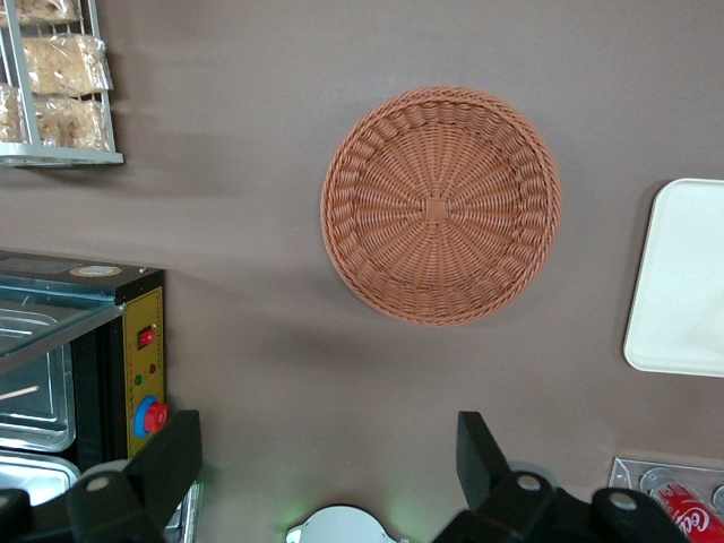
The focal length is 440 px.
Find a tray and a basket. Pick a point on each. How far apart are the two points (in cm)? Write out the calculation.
Tray: pixel (680, 283), depth ~ 58.8 cm
Basket: pixel (440, 206), depth ~ 57.8 cm
Offset in the image plane ~ 34.1 cm
Depth offset = 58.8 - 57.8 = 1.0 cm
Straight-line distance = sqrt(offset in the image plane**2 + depth offset**2) = sqrt(34.1**2 + 1.0**2) = 34.1 cm
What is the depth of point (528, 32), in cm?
53.7
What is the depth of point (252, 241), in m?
0.624
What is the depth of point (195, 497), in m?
0.712
